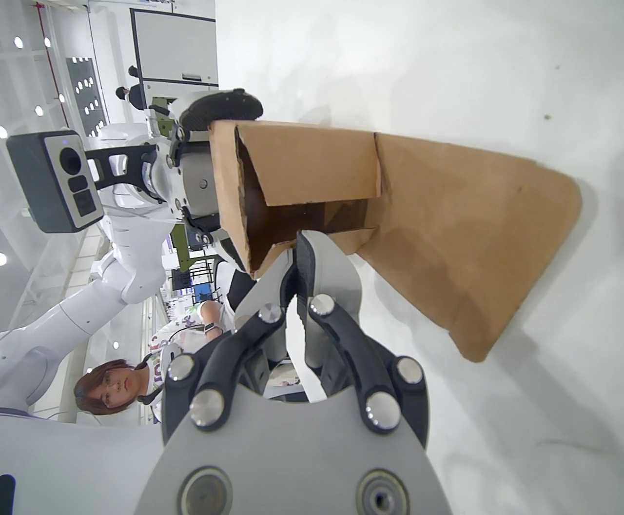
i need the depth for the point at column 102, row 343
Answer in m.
The photo places the point at column 102, row 343 at a depth of 4.378 m.
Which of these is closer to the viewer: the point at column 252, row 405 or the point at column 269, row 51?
In the depth comparison of the point at column 252, row 405 and the point at column 269, row 51, the closer one is the point at column 252, row 405.
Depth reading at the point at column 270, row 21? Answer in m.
The depth at the point at column 270, row 21 is 0.217 m.
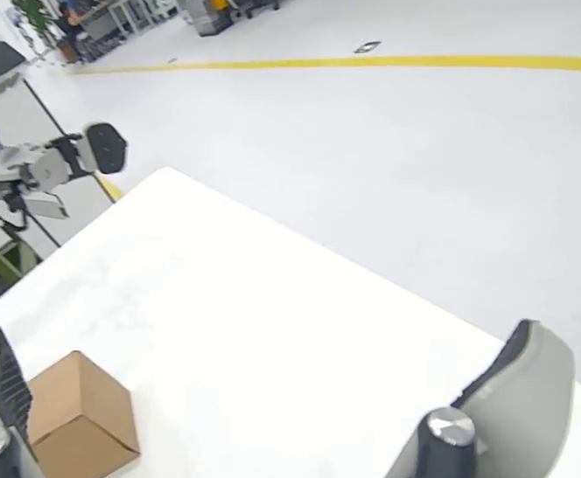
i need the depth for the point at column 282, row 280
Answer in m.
The photo places the point at column 282, row 280 at a depth of 0.438 m.
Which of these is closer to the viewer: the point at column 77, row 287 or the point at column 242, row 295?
In the depth comparison of the point at column 77, row 287 and the point at column 242, row 295, the closer one is the point at column 242, row 295.
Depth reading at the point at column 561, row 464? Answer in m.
The depth at the point at column 561, row 464 is 0.231 m.
